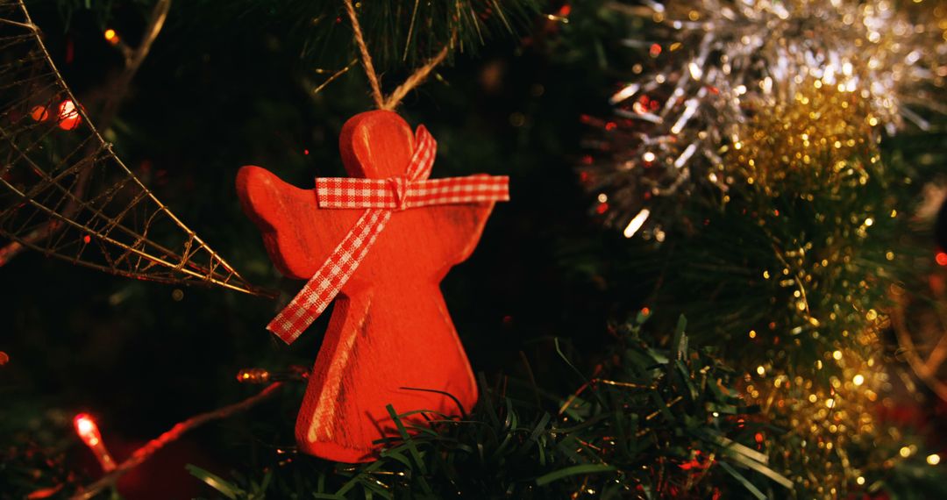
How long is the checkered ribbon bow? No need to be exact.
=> 6 centimeters or so.
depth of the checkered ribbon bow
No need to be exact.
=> I'd estimate 21 centimeters.
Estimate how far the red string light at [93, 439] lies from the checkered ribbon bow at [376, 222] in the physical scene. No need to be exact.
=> About 11 centimeters.
